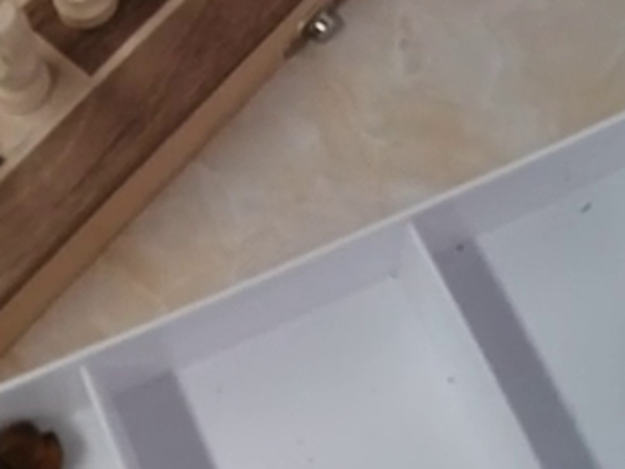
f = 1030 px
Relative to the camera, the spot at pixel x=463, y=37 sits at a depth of 11.4 in.
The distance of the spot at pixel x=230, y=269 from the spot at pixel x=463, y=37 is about 3.7 in.
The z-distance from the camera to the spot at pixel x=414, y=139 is 10.9 in.
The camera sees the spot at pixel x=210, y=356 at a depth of 10.0 in.
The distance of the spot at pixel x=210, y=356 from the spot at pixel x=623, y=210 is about 4.5 in.
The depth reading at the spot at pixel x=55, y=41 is 10.2 in.
